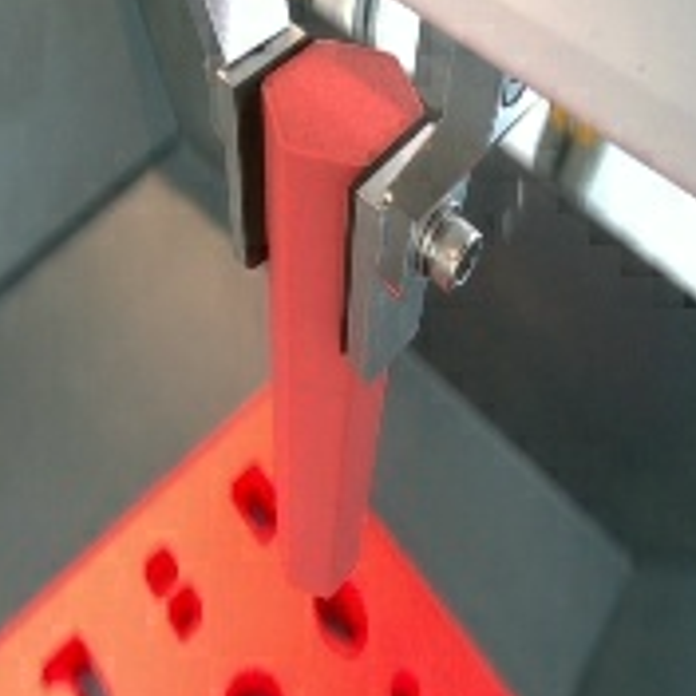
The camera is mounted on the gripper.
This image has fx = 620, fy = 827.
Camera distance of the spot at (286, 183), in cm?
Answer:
Approx. 12.5 cm.
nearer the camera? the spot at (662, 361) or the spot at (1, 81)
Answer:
The spot at (662, 361).
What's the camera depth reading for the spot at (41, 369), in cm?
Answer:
Approx. 47.6 cm.
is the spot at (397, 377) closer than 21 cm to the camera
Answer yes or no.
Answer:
No.
